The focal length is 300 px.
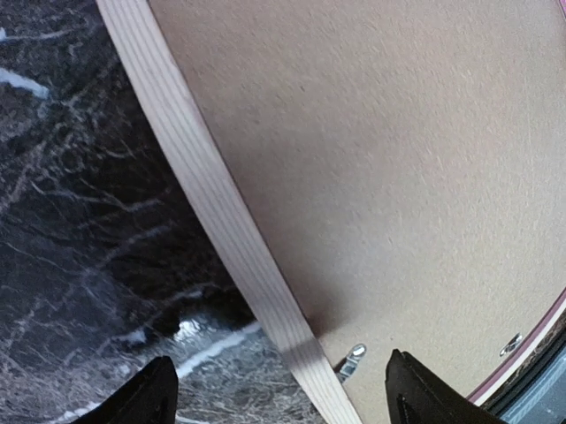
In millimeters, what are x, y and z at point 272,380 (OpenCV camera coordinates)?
(-1, 78, 127)

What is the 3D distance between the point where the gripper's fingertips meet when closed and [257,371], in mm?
38

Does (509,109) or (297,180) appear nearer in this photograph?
(297,180)

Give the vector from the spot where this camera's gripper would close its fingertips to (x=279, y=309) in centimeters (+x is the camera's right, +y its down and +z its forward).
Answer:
(-0.1, -2.1, 0.9)

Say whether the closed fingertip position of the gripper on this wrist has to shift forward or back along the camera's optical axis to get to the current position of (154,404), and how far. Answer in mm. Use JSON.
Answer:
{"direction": "back", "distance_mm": 19}

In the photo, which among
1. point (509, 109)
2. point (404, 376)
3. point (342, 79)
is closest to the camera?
point (404, 376)

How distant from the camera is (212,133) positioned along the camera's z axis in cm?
9.4

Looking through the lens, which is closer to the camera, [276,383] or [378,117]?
[378,117]

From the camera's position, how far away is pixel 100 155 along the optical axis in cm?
9.4

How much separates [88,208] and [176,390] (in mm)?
73

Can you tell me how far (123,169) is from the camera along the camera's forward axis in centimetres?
9.7

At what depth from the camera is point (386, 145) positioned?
109 millimetres

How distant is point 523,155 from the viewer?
5.18 inches

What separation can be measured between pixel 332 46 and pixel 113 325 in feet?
0.446

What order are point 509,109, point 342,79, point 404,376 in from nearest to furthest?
1. point 404,376
2. point 342,79
3. point 509,109

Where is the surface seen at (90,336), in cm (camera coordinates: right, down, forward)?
(-7.7, 5.1, 10.3)

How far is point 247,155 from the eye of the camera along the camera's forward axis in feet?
0.321

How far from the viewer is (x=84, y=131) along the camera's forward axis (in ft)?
0.298

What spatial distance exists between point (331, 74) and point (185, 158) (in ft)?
0.192

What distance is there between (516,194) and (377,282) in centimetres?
10.3

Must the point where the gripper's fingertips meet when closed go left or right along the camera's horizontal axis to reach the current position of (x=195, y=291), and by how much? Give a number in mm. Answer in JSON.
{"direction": "left", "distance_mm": 33}

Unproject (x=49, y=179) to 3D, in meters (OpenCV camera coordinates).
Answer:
(-0.083, -0.012, 0.090)

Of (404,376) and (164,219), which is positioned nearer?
(404,376)

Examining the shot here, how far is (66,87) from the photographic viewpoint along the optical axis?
0.086 metres

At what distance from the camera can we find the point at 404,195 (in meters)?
0.114

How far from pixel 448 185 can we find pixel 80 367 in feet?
0.599

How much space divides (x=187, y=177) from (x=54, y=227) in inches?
2.33
